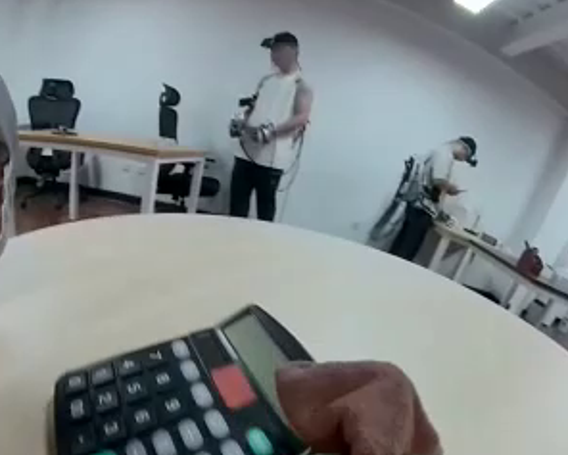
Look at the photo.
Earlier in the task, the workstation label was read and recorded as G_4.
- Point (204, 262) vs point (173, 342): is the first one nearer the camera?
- no
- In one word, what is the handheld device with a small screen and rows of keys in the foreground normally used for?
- Calculating
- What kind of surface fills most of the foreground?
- A pale, curved-edge tabletop
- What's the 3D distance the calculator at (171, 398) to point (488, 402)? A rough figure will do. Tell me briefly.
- About 32 cm.
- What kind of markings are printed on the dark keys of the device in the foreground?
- White numbers
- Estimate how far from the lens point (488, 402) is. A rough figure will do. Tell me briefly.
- The depth is 23 cm.
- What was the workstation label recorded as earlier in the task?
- The workstation label was recorded as G_4.
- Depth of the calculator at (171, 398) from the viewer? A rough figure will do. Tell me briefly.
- Roughly 14 cm from the viewpoint.
